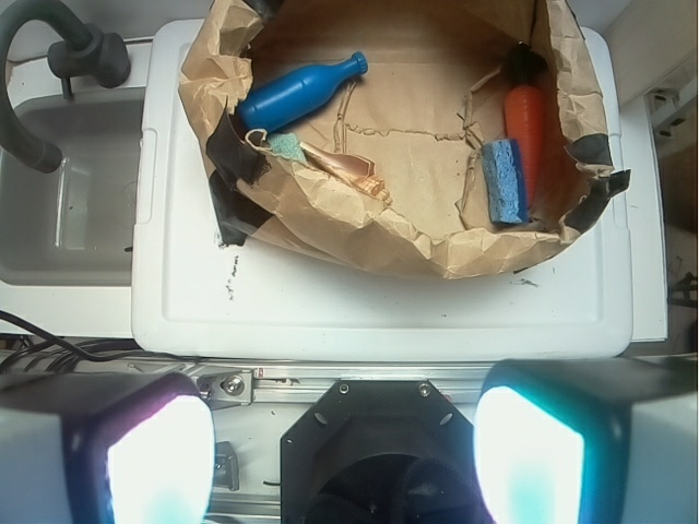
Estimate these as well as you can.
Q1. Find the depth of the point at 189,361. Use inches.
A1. around 11.6 in

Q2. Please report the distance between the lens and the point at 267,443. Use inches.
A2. around 11.4 in

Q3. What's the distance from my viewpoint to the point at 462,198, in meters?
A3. around 0.290 m

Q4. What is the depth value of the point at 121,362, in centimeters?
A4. around 30.3 cm

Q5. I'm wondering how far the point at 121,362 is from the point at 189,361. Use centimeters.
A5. around 6.4 cm

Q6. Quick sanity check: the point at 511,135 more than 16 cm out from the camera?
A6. yes

